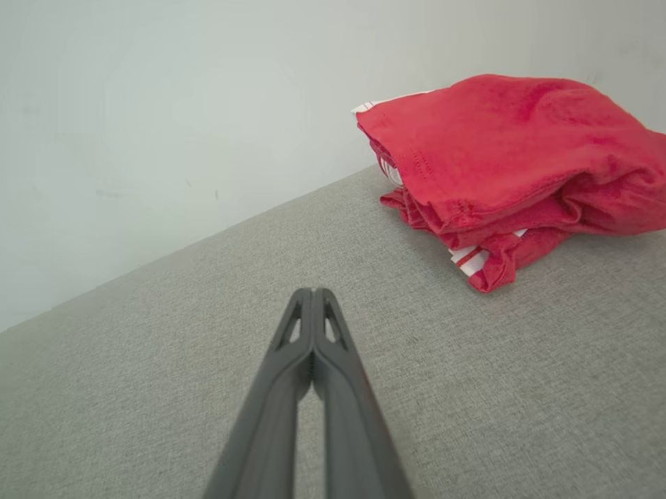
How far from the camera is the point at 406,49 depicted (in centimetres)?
59.1

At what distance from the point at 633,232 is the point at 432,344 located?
12.8 centimetres

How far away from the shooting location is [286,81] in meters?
0.57

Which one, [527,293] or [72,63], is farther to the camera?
[72,63]

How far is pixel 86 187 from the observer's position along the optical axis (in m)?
0.57

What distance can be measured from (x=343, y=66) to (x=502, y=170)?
456mm

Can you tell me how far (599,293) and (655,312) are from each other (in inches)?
0.99

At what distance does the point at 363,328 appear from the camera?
0.712 feet

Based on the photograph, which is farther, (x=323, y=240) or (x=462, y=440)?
(x=323, y=240)

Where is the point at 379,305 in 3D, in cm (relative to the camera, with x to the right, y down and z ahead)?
(3.0, 3.8, 23.0)

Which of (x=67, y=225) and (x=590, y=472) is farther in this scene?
(x=67, y=225)

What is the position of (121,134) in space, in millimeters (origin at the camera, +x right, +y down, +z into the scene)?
(-346, -188, 548)

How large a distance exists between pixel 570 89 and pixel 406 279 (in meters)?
0.17

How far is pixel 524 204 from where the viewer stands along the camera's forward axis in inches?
7.42

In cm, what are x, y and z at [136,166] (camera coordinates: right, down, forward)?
(-33.6, -14.2, 57.2)

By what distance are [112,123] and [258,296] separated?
1.489 feet

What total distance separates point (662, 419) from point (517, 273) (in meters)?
0.10

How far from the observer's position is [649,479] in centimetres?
11.4

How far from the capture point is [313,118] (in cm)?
60.3

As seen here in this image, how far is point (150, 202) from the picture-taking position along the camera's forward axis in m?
0.60

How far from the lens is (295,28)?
21.36 inches

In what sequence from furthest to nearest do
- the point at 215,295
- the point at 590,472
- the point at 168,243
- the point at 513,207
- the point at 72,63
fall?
1. the point at 168,243
2. the point at 72,63
3. the point at 215,295
4. the point at 513,207
5. the point at 590,472

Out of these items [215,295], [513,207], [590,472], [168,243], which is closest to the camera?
[590,472]
